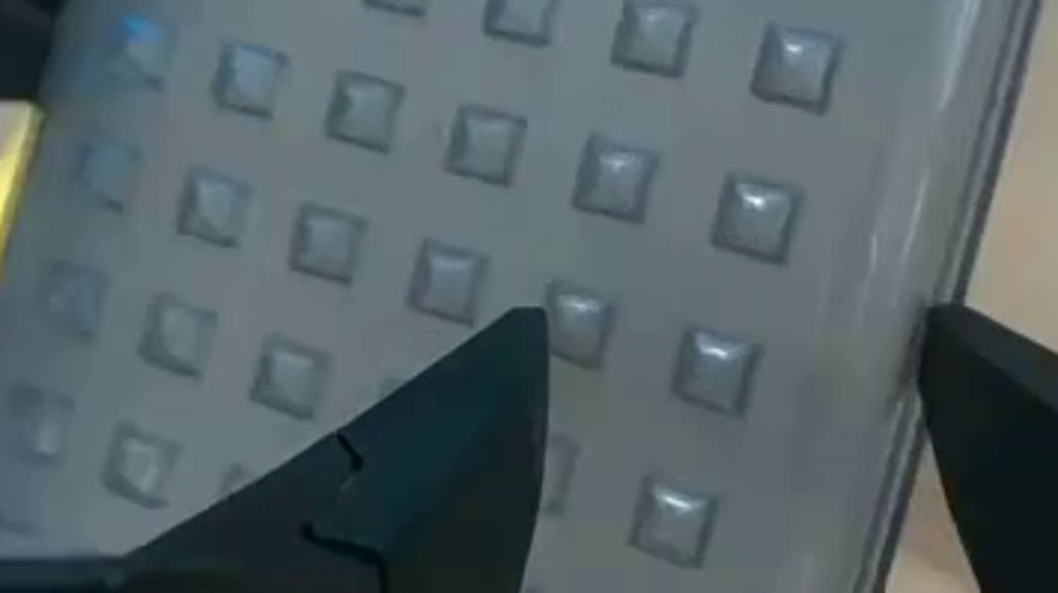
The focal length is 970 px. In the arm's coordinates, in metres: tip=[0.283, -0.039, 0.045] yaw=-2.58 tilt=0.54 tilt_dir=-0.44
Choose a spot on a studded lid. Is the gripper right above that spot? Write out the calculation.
Studded lid: at (555, 22)
Spot straight below the gripper: (766, 360)
Gap right in the image: about -0.027 m
Gap up in the image: about 0.042 m
Image right, in the arm's axes = (cos(yaw), sin(yaw)) = (cos(-2.58), sin(-2.58)) = (-0.846, -0.533)
Image up, in the arm's axes = (-sin(yaw), cos(yaw)) = (0.533, -0.846)
Move = gap right * image right + gap up * image up = -0.027 * (-0.846, -0.533) + 0.042 * (0.533, -0.846) = (0.045, -0.021) m
Goal = tip + move = (0.283, -0.039) + (0.045, -0.021) = (0.328, -0.060) m
Distance to move = sqrt(0.045^2 + (-0.021)^2) = 0.050 m
Lined up (within 0.02 m)? 0.050 >= 0.02, so no
